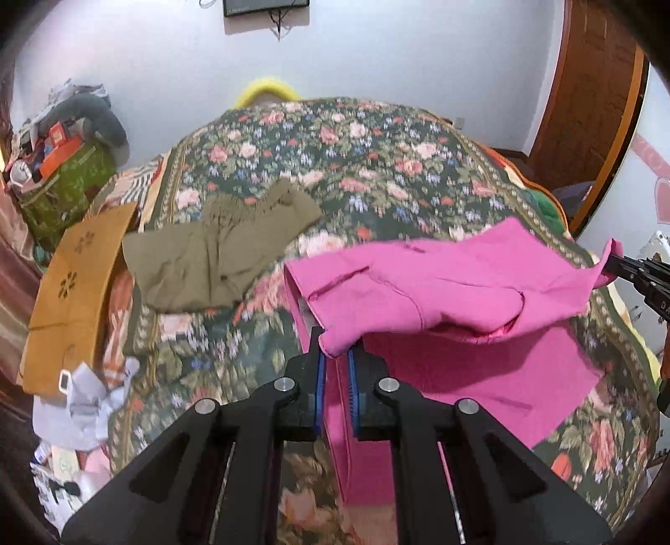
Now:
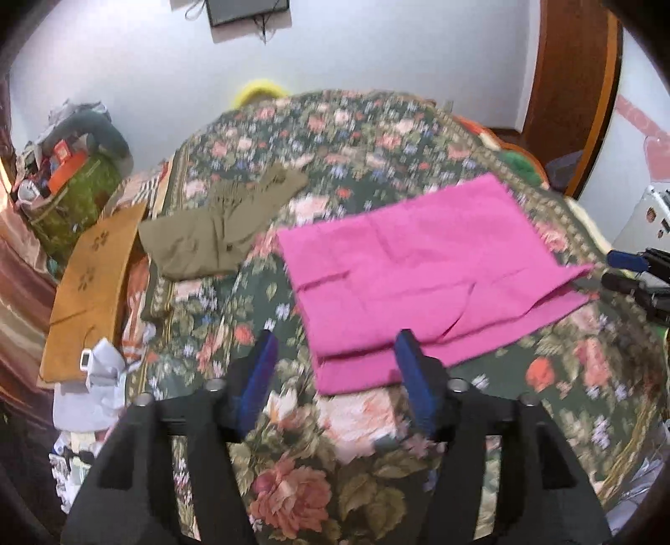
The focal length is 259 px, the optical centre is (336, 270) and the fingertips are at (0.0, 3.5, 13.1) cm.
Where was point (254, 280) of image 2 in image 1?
[257, 344]
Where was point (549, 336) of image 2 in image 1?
[571, 427]
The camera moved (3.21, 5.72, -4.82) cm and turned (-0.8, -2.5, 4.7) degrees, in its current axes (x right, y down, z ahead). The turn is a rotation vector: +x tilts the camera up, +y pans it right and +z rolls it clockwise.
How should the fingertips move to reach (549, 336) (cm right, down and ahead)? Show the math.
In image 1: (571, 427)
Lens distortion: too large to triangulate
Depth ≈ 15.5 cm
Right of the camera ≈ 17.8 cm
Down from the camera ≈ 5.5 cm
Offset = (right, down, depth) − fingertips = (17.8, 5.5, 15.5) − (0.0, 3.5, 13.1) = (17.8, 2.0, 2.4) cm
Between the fingers? no
